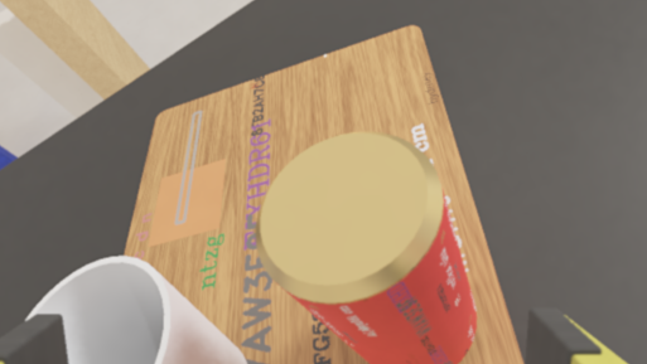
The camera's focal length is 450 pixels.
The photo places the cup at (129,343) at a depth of 25.1 cm.
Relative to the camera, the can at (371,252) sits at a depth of 13.2 cm.
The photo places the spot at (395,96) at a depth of 33.8 cm.
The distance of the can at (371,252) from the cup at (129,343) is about 18.4 cm.
